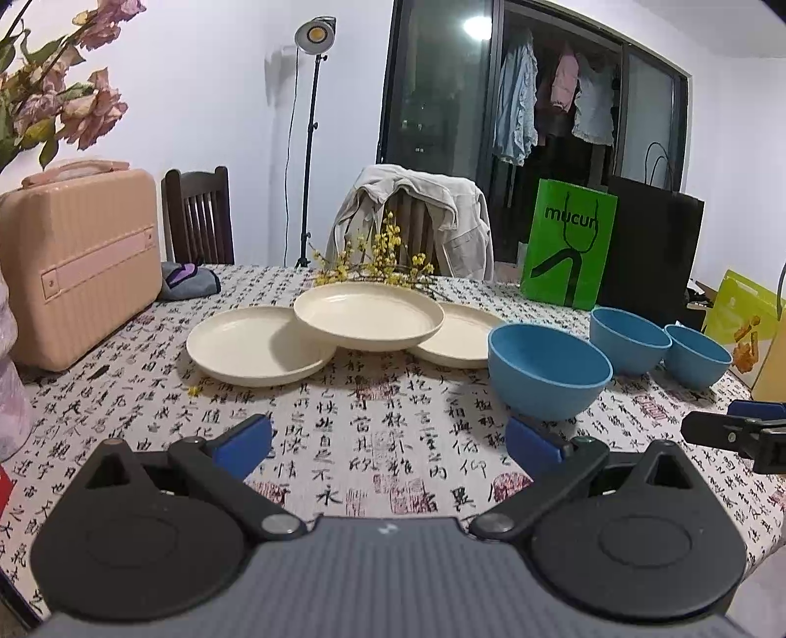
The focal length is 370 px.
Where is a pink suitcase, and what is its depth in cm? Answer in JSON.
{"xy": [80, 260], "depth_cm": 34.3}
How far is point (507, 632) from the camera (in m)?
0.035
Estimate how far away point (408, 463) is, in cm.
31.7
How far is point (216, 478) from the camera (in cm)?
7.4
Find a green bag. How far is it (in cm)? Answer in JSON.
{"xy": [574, 218], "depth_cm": 70.4}
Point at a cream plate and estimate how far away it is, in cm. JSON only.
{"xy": [358, 315], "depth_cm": 52.2}
